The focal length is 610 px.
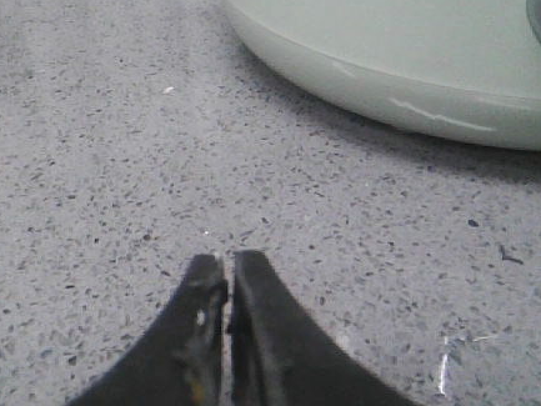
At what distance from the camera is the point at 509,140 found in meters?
0.22

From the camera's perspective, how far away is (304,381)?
70mm

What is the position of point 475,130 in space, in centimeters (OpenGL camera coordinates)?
(7.0, 2.5, -21.6)

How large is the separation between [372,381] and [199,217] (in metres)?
0.14

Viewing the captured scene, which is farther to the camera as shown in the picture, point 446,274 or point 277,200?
point 277,200

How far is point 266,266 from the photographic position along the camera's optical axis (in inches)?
4.34

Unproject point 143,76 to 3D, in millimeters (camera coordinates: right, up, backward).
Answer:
(-60, 59, -281)

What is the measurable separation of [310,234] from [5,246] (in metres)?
0.10

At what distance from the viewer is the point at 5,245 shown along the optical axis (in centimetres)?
19.0

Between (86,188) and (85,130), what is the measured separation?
0.04 metres

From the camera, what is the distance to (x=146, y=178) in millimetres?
221

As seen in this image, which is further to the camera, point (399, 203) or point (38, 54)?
point (38, 54)

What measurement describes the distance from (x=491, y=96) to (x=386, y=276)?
0.222ft

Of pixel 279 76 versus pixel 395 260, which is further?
pixel 279 76

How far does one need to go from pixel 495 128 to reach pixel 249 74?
4.70 inches

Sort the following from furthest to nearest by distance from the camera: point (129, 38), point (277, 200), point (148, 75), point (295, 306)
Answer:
point (129, 38), point (148, 75), point (277, 200), point (295, 306)

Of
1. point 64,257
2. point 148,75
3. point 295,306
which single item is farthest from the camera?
point 148,75

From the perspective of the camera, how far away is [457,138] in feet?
0.74

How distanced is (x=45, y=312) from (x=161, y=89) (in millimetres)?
131

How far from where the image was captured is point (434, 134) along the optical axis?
23.0cm

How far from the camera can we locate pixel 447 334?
173mm

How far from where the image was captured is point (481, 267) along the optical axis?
193mm

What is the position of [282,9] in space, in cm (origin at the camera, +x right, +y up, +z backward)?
(0.5, 7.2, -22.6)
